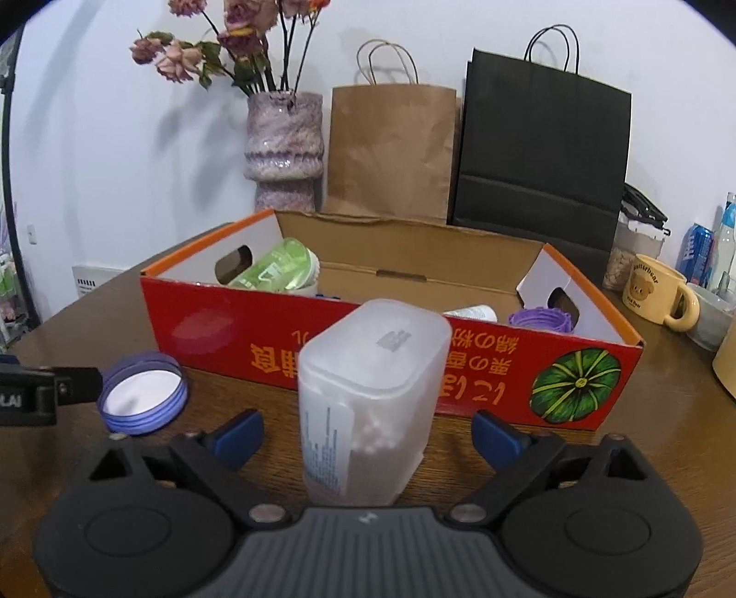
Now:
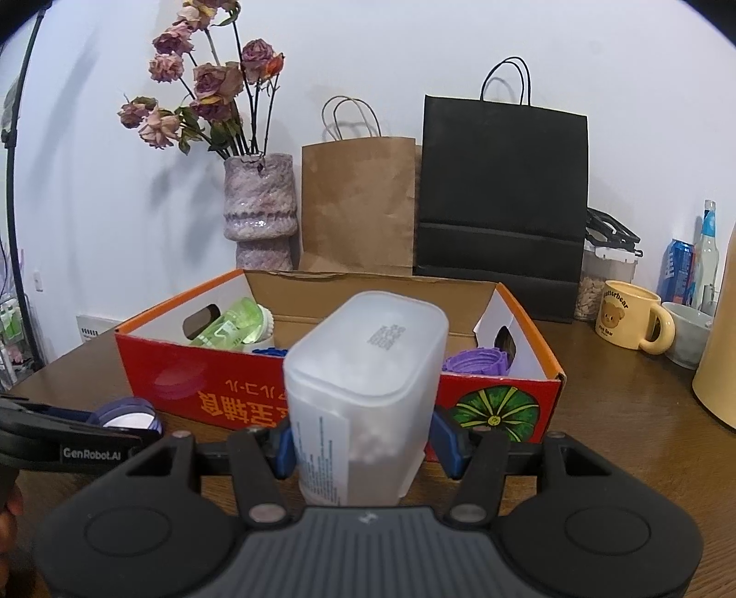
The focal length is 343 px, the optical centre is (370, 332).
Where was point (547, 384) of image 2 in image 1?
[631, 349]
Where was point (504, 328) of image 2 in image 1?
[558, 289]
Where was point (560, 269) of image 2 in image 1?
[594, 236]
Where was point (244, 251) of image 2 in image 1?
[265, 193]
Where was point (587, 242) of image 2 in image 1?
[621, 214]
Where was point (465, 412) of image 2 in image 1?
[558, 373]
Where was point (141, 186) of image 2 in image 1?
[149, 127]
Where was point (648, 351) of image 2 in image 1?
[672, 327]
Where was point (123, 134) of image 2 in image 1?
[130, 74]
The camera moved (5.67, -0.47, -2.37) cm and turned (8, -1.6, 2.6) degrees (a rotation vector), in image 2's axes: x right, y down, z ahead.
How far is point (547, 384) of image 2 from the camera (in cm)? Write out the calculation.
Match in image 1: (631, 349)
Lens distortion: too large to triangulate
Depth ≈ 17.2 cm
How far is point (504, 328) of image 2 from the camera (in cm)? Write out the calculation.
Match in image 1: (558, 289)
Lens distortion: too large to triangulate
Depth ≈ 30.5 cm
